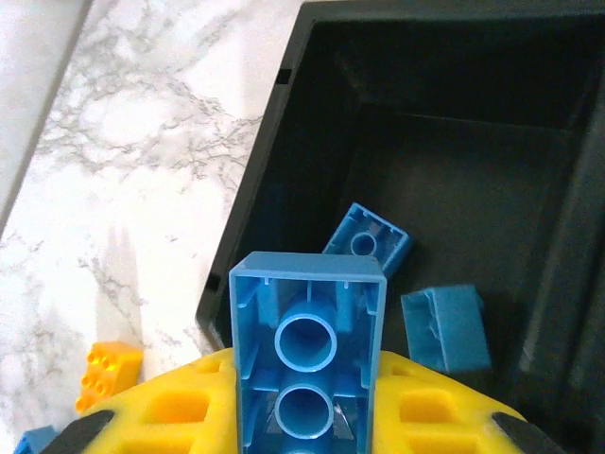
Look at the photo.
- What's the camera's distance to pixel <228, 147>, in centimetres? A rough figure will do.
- 27 centimetres.
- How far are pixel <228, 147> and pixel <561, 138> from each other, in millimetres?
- 200 millimetres.
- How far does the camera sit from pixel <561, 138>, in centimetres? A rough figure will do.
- 17 centimetres.
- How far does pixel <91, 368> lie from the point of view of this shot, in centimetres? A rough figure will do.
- 26 centimetres.
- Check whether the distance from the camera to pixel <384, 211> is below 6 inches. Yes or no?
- No.
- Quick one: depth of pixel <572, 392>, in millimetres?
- 92 millimetres.
